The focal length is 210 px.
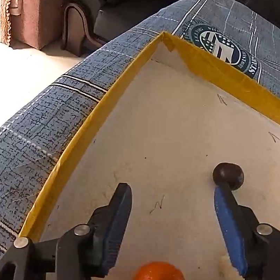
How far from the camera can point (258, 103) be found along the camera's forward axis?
25.6 centimetres

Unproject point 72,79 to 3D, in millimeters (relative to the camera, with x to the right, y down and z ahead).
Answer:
(-73, -63, 215)

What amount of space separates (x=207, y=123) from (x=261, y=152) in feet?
0.266

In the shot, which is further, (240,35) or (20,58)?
(20,58)

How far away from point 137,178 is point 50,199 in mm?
76

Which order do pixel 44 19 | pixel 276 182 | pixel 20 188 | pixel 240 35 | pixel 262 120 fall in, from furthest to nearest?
pixel 44 19 → pixel 240 35 → pixel 262 120 → pixel 276 182 → pixel 20 188

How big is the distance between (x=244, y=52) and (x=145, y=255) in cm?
37.5

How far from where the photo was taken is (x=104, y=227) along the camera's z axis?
0.082m

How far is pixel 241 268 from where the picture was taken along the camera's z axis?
0.062m

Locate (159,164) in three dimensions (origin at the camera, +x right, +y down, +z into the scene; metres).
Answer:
(0.017, 0.022, 0.190)

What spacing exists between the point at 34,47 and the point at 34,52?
3.5cm

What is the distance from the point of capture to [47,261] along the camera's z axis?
6.9 cm

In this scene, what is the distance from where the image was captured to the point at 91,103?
20.1cm

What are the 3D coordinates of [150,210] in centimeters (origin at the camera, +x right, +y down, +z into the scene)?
(0.7, 5.7, 16.6)

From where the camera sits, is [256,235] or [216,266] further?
[216,266]

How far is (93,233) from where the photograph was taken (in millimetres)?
79

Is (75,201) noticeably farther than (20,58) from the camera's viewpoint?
No

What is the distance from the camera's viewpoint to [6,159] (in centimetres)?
14.8

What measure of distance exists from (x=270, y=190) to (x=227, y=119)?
0.101 m

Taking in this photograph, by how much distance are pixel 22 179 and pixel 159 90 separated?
0.166 metres

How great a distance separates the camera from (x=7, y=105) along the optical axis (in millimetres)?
1009

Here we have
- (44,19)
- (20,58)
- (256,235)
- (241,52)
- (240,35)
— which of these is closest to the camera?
(256,235)

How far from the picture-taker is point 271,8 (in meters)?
1.031
